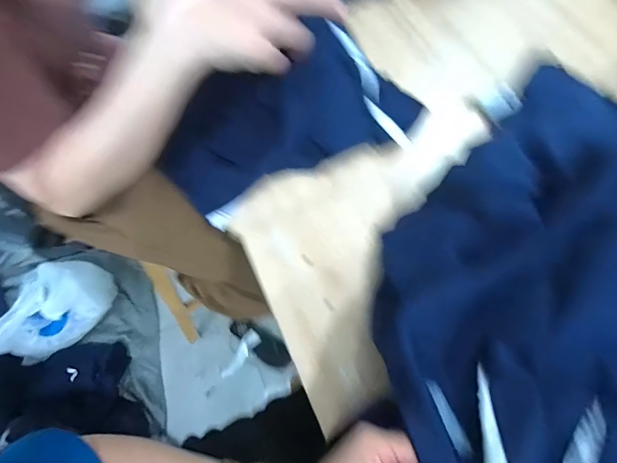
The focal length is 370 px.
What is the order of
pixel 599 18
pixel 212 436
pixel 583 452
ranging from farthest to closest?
pixel 599 18 → pixel 212 436 → pixel 583 452

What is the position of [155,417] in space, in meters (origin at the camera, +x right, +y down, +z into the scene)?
(-0.474, 0.575, 1.109)

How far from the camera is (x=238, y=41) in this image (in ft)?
0.937

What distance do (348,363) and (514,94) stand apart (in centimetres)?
49.5

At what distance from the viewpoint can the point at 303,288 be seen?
501 mm

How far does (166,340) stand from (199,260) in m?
0.733

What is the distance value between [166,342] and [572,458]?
1.121 meters

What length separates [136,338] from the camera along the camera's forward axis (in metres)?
1.187

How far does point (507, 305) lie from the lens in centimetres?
37.1

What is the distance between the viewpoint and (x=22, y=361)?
1.156 metres

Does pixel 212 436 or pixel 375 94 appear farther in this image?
pixel 375 94

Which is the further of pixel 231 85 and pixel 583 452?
pixel 231 85

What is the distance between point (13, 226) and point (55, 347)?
0.506m

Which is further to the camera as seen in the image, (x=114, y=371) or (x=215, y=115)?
(x=114, y=371)

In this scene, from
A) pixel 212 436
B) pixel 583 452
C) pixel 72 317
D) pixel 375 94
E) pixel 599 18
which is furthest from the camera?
pixel 72 317

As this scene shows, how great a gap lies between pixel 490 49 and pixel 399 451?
2.168 feet

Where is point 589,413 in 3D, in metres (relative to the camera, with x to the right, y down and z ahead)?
(0.243, 0.159, 0.352)

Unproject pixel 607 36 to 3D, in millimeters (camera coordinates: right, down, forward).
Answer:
(533, -350, 727)

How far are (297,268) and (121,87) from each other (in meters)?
0.305

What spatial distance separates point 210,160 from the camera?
584 mm

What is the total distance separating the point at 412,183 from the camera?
0.560m

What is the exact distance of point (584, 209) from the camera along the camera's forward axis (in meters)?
0.382

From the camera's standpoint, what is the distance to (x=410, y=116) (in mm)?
609
